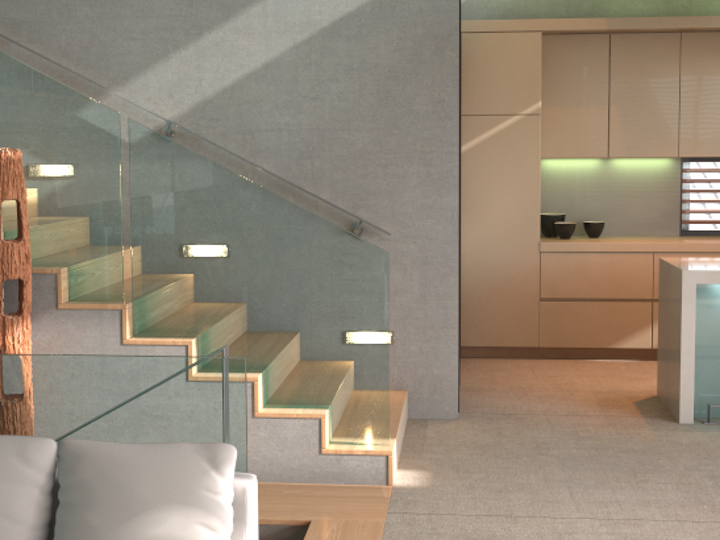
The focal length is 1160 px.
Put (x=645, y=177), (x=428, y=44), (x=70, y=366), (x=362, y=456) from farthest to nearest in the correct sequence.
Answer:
(x=645, y=177)
(x=428, y=44)
(x=362, y=456)
(x=70, y=366)

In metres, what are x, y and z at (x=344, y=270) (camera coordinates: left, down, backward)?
(0.08, 0.00, -5.59)

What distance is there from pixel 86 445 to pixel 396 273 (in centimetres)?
409

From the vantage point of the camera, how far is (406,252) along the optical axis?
271 inches

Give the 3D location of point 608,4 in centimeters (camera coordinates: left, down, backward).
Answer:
(-197, -210, -922)

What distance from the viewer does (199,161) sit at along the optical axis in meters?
5.60

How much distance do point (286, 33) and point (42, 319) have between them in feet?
7.52

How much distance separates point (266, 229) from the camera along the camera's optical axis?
5603 mm

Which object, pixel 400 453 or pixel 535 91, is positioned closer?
pixel 400 453

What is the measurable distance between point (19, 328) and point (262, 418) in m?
1.23

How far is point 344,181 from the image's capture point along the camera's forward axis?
688 cm

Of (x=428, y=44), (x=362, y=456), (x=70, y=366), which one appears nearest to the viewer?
(x=70, y=366)

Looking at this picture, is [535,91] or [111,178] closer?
[111,178]

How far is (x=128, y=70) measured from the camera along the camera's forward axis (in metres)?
6.93

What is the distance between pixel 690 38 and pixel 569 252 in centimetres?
185

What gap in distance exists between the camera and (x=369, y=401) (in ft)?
18.5

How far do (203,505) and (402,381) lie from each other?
164 inches

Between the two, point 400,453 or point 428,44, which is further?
point 428,44

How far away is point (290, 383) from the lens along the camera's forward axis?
5.67 metres

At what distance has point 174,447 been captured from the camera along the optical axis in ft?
9.60

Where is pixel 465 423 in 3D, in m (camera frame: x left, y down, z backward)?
(-0.62, 0.90, -6.86)

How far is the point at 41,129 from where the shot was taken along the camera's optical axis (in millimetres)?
5654

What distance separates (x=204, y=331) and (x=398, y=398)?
1.50 m
